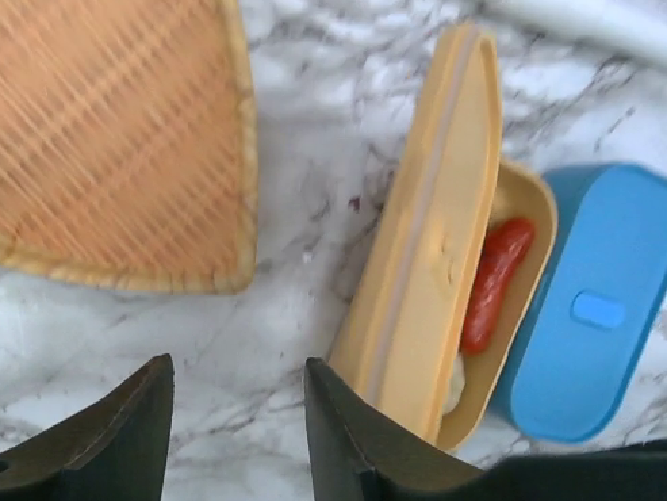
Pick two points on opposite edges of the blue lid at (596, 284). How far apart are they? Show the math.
Real span ≈ 18.6 cm
Endpoints: (560, 440), (625, 165)
Apparent span = √((625 − 560)² + (440 − 165)²) = 283 px
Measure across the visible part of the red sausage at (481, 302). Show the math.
Real span ≈ 9.2 cm
Endpoints: (461, 349), (518, 218)
Apparent span = √((518 − 461)² + (349 − 218)²) = 143 px
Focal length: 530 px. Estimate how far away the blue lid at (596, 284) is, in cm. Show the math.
Depth = focal length × real span ÷ apparent span = 530 × 18.6 ÷ 283 = 34.8 cm
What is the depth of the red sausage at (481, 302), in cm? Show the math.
Depth = focal length × real span ÷ apparent span = 530 × 9.2 ÷ 143 = 34.1 cm
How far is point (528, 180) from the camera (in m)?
0.317
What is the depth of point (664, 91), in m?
0.385
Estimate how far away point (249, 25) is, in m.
0.290
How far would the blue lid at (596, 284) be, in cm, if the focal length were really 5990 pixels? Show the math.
Depth = focal length × real span ÷ apparent span = 5990 × 18.6 ÷ 283 = 393.7 cm
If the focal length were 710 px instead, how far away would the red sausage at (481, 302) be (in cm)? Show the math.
Depth = focal length × real span ÷ apparent span = 710 × 9.2 ÷ 143 = 45.7 cm
